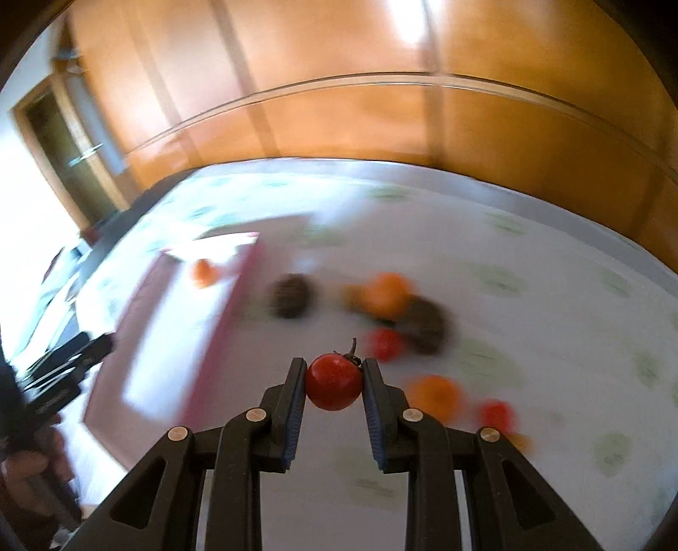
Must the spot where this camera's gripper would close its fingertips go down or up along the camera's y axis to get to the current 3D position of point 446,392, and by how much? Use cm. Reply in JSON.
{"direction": "down", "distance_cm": 2.6}

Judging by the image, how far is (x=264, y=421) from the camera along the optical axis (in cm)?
7.6

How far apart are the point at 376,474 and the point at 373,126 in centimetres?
46.8

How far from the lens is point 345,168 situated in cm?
40.7

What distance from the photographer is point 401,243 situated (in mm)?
277

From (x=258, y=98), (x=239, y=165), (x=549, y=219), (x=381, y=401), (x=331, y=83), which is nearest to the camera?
(x=381, y=401)

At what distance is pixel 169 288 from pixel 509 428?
0.415 meters

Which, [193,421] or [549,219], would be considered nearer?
[193,421]

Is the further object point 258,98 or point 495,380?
point 258,98

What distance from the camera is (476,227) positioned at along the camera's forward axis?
0.272m

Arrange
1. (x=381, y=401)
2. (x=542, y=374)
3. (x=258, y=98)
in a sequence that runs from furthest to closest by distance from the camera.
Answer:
(x=258, y=98)
(x=542, y=374)
(x=381, y=401)

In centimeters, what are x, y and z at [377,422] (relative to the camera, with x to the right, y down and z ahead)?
(1.5, 4.3, 8.0)

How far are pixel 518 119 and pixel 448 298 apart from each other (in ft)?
0.938

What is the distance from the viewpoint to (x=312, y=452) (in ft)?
0.558

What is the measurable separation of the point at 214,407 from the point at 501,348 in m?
0.259

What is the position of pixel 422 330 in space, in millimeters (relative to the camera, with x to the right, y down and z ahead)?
(65, 26, 184)

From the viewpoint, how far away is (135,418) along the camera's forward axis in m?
0.204

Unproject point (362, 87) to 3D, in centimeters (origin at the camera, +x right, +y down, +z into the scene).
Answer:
(4.6, -33.3, 31.5)

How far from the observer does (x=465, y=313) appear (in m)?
0.215

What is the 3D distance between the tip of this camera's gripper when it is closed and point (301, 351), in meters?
0.100

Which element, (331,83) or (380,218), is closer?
(380,218)

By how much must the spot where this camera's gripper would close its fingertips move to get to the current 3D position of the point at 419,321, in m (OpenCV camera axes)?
(0.063, -0.018, 0.057)

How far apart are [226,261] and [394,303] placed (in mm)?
227

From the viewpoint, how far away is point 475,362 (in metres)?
0.188

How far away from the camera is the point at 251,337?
241 mm

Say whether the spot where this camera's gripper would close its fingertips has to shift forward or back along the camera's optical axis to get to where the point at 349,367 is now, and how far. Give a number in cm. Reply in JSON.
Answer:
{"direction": "back", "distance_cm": 1.8}

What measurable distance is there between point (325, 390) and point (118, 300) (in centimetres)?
45.7
